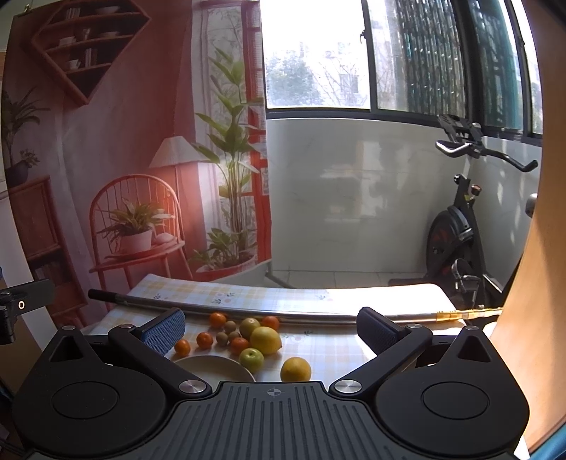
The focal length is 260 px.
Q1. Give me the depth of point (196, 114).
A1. Its depth is about 101 cm.

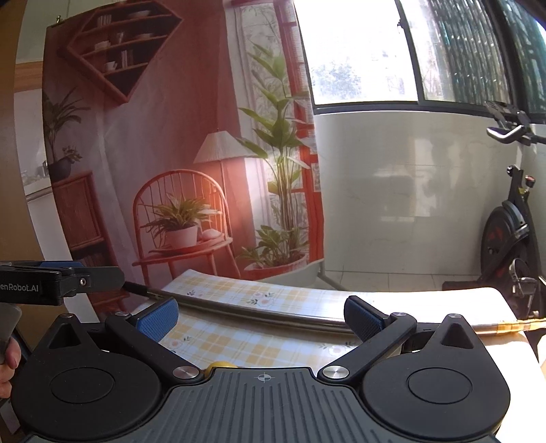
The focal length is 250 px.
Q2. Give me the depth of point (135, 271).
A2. Its depth is about 102 cm.

